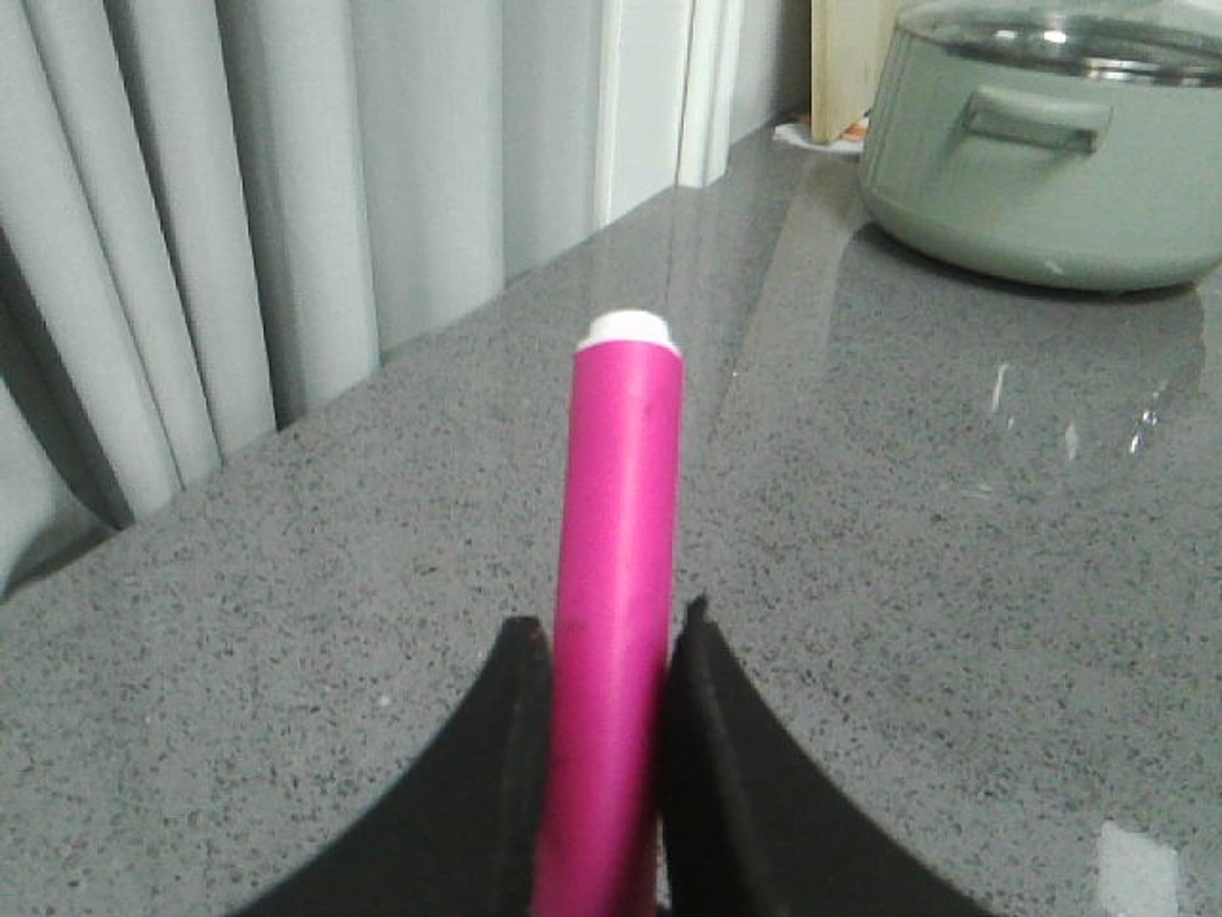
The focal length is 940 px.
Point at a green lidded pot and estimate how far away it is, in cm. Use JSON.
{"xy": [1043, 163], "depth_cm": 51.3}
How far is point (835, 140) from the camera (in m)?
0.840
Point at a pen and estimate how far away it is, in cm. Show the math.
Position in the image: (615, 631)
Endpoints: (556, 612), (670, 618)
Apparent size = sqrt((670 - 556)**2 + (618 - 612)**2) = 114 px
Actual size ~ 1.4 cm
Depth = focal length * actual size / apparent size = 940 * 1.4 / 114 = 11.5 cm
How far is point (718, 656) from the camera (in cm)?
10.2
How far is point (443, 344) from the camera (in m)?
0.476
